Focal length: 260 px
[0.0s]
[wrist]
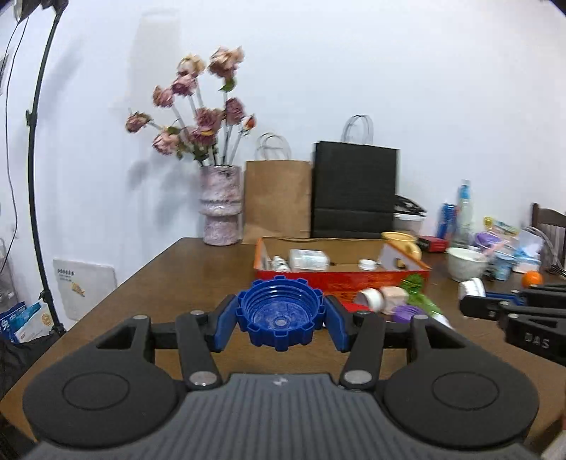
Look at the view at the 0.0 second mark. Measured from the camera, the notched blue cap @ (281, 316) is 146 mm away.
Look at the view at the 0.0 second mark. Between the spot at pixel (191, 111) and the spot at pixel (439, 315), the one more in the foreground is the spot at pixel (439, 315).
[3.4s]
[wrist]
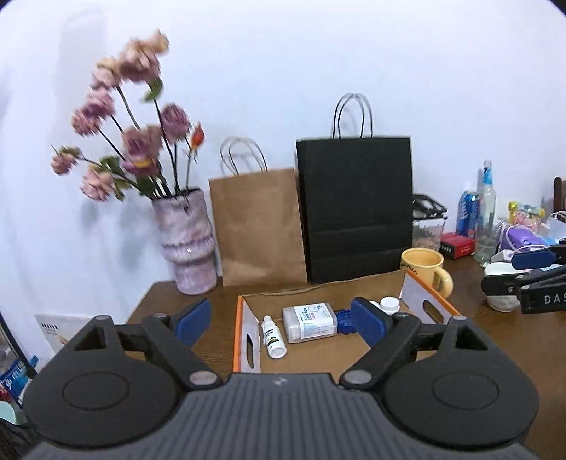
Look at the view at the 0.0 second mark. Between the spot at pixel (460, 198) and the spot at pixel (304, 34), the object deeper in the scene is the spot at pixel (460, 198).
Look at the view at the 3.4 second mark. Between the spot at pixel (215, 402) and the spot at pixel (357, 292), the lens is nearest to the spot at pixel (215, 402).
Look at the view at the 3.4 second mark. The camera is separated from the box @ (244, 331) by 385 mm.
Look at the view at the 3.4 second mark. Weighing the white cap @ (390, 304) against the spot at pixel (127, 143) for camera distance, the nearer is the spot at pixel (127, 143).
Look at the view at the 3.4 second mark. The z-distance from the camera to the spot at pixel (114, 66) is 341 mm.
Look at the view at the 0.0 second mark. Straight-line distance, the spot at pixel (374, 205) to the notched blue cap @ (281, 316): 679 mm.
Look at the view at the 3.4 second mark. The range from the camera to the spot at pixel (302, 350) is 403 mm.
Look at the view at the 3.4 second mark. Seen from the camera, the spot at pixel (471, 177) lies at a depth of 654 mm.
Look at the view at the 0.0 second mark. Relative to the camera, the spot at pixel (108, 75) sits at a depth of 743 mm.
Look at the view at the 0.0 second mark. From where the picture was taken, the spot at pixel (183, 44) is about 727 mm away.
